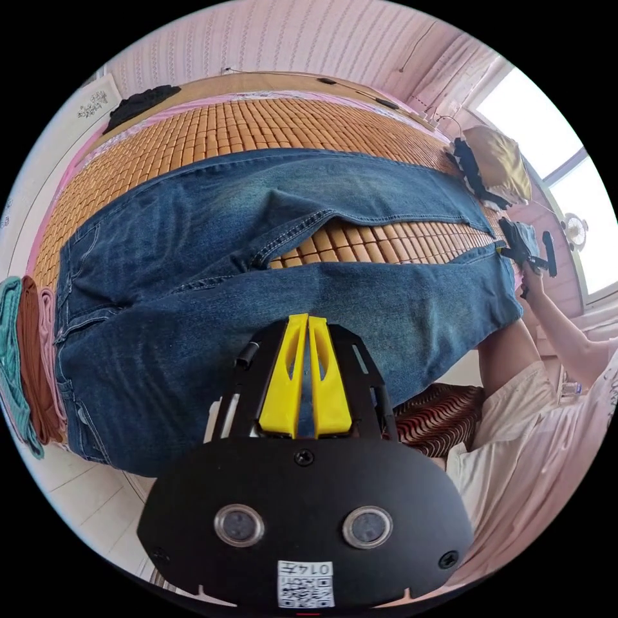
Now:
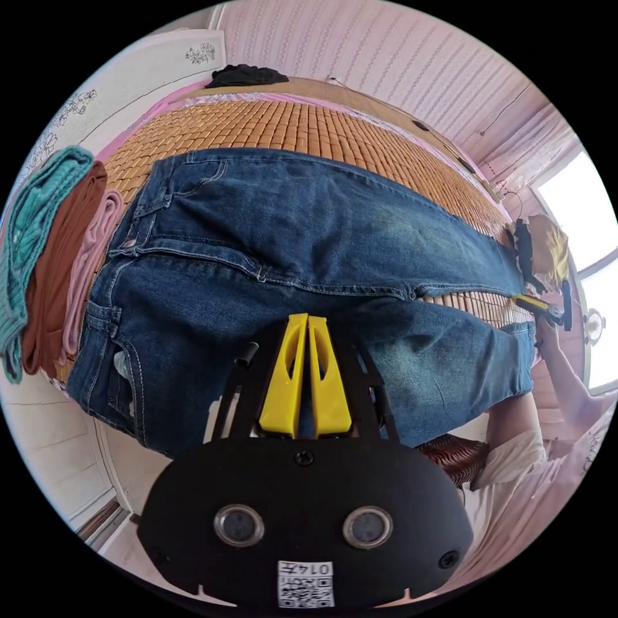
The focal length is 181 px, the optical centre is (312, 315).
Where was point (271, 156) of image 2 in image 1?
[129, 196]
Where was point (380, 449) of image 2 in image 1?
on the gripper
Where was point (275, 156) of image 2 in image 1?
[132, 195]
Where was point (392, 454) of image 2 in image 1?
on the gripper
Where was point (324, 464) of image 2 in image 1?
on the gripper
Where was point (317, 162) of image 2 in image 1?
[166, 179]
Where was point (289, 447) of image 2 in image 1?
on the gripper
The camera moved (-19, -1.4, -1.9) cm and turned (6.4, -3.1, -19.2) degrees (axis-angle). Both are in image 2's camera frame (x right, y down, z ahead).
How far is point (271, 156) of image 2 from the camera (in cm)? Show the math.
Same point in image 1: (129, 196)
Lens distortion: too large to triangulate
Depth by eye ≈ 27.0 cm
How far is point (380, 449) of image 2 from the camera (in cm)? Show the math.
Same point in image 1: it moves with the camera, so can't triangulate
Depth by eye ≈ 4.8 cm
